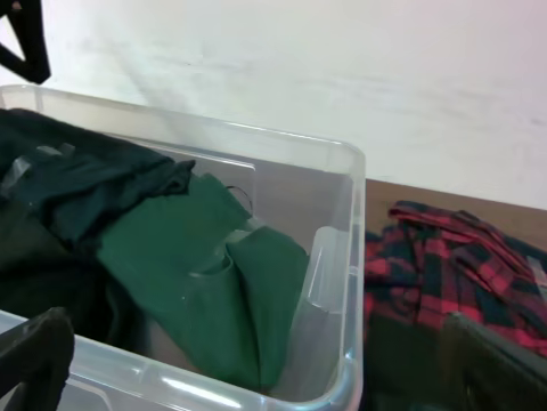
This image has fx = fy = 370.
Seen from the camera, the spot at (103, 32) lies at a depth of 0.564 m.
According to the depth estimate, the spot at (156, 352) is 0.269 m from the camera.
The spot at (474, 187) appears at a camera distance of 0.602 m.
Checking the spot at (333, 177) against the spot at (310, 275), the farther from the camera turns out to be the spot at (333, 177).
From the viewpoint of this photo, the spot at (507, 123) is 0.552 m away.
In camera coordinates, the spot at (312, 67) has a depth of 0.551 m.
